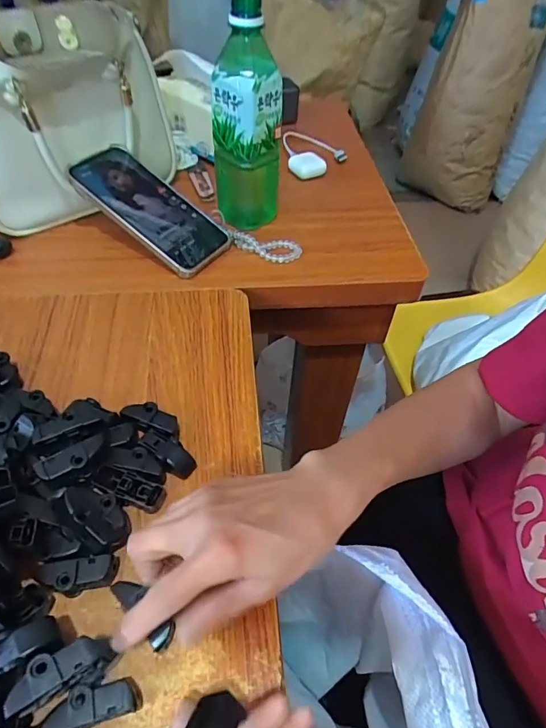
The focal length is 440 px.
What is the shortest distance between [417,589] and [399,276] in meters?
0.314

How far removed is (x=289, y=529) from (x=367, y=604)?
0.174m

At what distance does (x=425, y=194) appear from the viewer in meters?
1.618

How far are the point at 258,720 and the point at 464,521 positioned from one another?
24.8cm

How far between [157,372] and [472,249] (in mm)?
1533

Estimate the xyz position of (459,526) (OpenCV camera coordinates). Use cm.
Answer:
(16.2, 14.1, 37.5)

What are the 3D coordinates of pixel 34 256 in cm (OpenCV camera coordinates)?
(-25.4, -11.2, 48.4)

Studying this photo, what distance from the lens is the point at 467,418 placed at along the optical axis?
329 millimetres

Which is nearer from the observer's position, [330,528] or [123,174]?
[330,528]

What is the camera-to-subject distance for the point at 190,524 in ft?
0.787

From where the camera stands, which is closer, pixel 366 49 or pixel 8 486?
pixel 8 486

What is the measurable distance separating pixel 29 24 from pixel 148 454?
1.603 ft

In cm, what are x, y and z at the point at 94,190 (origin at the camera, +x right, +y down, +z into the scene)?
(-18.3, -17.6, 47.0)

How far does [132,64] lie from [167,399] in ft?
1.223

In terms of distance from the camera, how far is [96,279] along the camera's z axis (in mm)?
464

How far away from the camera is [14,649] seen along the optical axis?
0.704ft

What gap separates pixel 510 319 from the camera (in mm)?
617

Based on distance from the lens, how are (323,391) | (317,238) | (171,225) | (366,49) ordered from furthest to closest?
1. (366,49)
2. (323,391)
3. (317,238)
4. (171,225)

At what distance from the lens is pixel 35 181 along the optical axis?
1.592ft

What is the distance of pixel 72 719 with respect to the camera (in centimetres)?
20.9

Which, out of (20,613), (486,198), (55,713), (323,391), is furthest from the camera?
(486,198)

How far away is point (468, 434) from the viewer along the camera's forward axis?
332 millimetres
